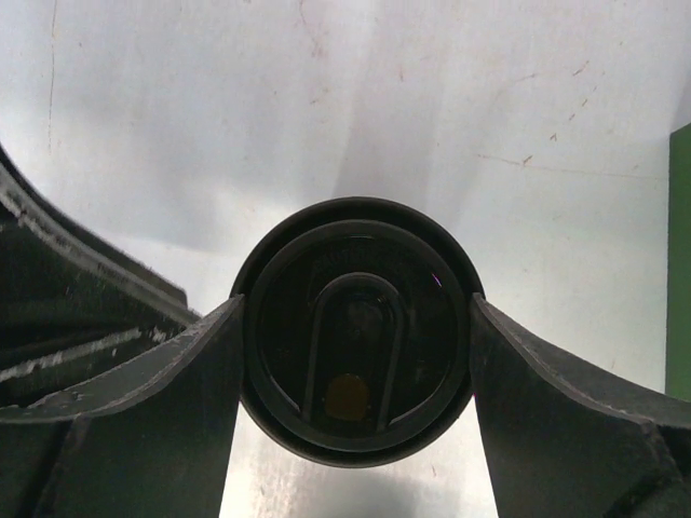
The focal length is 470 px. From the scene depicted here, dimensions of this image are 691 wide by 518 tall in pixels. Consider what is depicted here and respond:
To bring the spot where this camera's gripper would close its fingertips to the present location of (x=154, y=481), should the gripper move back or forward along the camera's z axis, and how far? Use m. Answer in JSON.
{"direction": "back", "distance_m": 0.067}

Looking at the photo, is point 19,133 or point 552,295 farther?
point 19,133

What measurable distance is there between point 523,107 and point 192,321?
0.216m

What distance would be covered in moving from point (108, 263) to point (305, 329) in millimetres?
63

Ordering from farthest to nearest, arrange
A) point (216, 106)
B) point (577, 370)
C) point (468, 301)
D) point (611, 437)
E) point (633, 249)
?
point (216, 106)
point (633, 249)
point (468, 301)
point (577, 370)
point (611, 437)

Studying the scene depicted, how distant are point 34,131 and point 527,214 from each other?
30.3cm

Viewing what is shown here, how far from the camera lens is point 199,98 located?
0.930ft

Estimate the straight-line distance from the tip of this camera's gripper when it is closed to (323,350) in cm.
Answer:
1.6

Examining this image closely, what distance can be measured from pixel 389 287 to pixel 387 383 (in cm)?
3.0

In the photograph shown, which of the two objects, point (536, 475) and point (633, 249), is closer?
point (536, 475)

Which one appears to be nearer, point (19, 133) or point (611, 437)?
point (611, 437)

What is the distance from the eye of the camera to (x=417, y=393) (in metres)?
0.147

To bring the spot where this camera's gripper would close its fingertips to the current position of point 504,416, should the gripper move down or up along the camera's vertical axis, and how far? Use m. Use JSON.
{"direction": "down", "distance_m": 0.021}

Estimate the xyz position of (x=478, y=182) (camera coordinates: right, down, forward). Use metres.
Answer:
(0.077, -0.044, 0.266)

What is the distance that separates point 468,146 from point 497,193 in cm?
3.2

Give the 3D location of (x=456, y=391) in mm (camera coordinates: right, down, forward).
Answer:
(35, 42, 145)

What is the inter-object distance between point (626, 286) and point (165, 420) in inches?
10.13

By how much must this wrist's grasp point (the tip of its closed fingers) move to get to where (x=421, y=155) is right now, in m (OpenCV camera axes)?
(0.040, -0.077, 0.120)

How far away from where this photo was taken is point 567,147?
262 mm

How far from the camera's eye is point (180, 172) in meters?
0.283

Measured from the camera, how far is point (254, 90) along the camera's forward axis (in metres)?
0.280

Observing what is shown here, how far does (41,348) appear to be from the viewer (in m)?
0.137

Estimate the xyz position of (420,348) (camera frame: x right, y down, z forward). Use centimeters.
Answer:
(2.3, 2.8, 14.4)

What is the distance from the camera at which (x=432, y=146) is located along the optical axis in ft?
0.883

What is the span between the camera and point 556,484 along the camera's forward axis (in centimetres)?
8.2

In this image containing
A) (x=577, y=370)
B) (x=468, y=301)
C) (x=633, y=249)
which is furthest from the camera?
(x=633, y=249)

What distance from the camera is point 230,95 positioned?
11.09 inches
